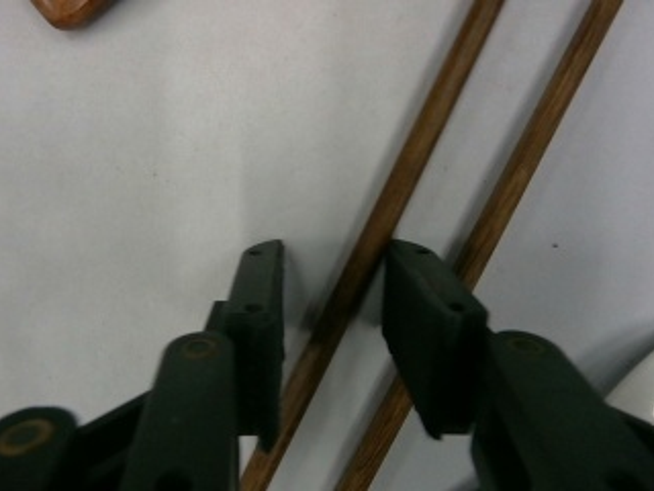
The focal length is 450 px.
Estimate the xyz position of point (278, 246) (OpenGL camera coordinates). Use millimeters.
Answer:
(-11, 0, -103)

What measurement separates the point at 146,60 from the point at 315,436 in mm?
102

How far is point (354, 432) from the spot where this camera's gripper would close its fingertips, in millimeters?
43

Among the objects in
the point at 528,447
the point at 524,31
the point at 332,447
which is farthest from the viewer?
the point at 332,447

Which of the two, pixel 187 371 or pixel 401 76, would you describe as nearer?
pixel 187 371

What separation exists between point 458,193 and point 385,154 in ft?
0.064

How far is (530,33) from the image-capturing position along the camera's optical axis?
0.097 m

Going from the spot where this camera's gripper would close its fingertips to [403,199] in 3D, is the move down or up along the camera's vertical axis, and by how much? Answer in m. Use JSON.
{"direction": "up", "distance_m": 0.018}

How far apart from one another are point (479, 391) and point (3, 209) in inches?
4.28

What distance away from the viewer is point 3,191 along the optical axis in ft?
0.324

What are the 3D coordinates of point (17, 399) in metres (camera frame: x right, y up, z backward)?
(-0.082, -0.041, -0.112)

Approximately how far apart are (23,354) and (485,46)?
133 mm

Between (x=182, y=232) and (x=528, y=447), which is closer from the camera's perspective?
(x=528, y=447)

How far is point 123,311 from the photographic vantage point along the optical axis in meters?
0.108

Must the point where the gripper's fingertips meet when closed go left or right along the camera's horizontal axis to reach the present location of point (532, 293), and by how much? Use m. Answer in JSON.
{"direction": "right", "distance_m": 0.048}

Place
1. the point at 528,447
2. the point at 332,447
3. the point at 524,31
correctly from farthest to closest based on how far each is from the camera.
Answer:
the point at 332,447
the point at 524,31
the point at 528,447

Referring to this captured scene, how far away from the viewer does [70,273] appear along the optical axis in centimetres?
10.4

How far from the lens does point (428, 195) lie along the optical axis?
4.12 inches

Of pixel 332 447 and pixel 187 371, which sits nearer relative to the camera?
pixel 187 371

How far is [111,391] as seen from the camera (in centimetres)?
11.3

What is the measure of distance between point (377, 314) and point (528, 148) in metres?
0.052

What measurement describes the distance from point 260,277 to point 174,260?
0.036 meters

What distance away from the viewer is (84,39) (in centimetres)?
9.2

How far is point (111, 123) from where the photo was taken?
3.80 inches

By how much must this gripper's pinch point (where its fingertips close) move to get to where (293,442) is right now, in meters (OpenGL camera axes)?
(-0.011, -0.046, -0.005)

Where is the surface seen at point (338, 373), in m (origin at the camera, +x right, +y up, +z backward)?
(0.003, -0.033, -0.115)

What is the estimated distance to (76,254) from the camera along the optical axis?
10.3 cm
